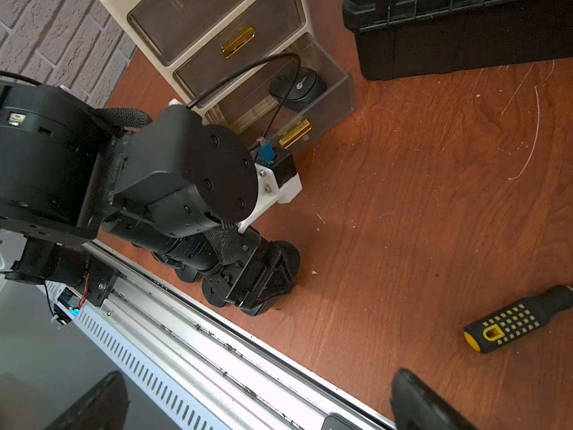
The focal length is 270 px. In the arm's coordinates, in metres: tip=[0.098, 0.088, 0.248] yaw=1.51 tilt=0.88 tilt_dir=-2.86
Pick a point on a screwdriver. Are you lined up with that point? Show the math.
Screwdriver: pixel (519, 318)
Spot straight below the gripper: (345, 355)
Gap right in the picture ≈ 0.158 m
Gap up in the picture ≈ 0.034 m
Picture right, in the arm's axes = (cos(yaw), sin(yaw)) = (cos(1.51), sin(1.51)) = (0.061, 0.998)
Picture up, in the arm's axes = (-sin(yaw), cos(yaw)) = (-0.998, 0.061)
Move = gap right · picture right + gap up · picture up = 0.158 · (0.061, 0.998) + 0.034 · (-0.998, 0.061) = (-0.024, 0.160) m
New position = tip + move = (0.098, 0.088) + (-0.024, 0.160) = (0.074, 0.248) m
Distance to move = √((-0.024)² + 0.160²) = 0.162 m
Lined up (within 0.02 m)? 0.162 ≥ 0.02, so no
